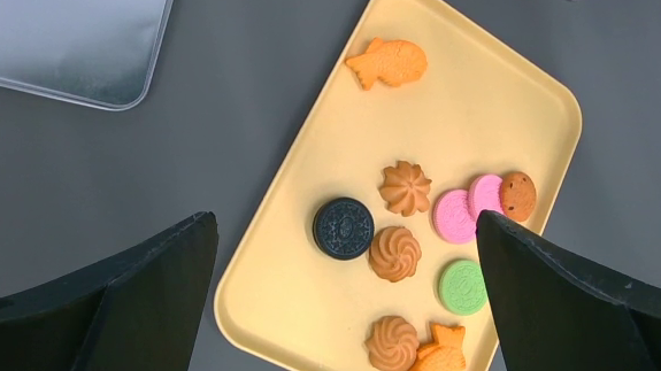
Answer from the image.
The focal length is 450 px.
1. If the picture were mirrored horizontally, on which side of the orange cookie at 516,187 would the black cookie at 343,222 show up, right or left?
right
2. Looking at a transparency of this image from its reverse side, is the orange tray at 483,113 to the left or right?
left
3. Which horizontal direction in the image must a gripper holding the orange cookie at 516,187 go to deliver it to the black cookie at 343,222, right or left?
left
